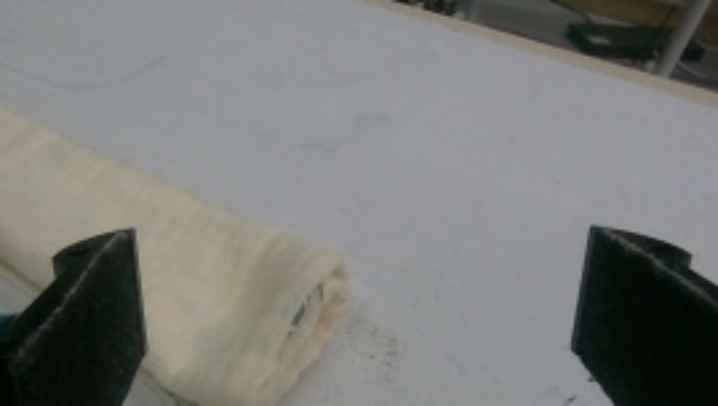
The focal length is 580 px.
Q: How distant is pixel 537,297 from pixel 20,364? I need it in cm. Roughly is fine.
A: Just about 21 centimetres.
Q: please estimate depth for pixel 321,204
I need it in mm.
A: Roughly 262 millimetres from the viewpoint.
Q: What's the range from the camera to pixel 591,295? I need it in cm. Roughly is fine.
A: I'd estimate 10 centimetres.
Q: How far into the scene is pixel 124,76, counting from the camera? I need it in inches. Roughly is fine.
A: It's about 13 inches away.
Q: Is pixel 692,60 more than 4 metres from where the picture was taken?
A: No.
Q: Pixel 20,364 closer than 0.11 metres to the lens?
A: Yes.
